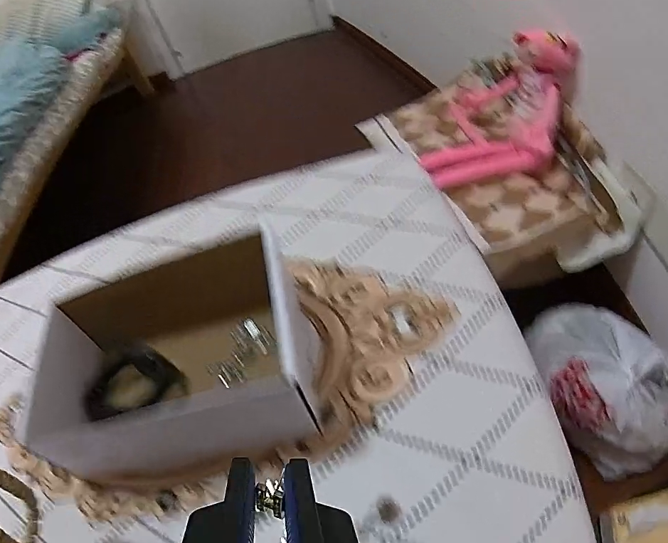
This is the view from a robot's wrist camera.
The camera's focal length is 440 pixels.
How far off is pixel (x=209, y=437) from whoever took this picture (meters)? about 0.232m
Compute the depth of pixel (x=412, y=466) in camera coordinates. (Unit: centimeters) about 23.2cm
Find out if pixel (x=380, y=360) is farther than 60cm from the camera no
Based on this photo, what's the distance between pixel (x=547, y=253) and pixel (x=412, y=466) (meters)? about 0.520m
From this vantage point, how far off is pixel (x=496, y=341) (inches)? about 10.9in
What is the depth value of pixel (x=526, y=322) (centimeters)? about 76.0cm
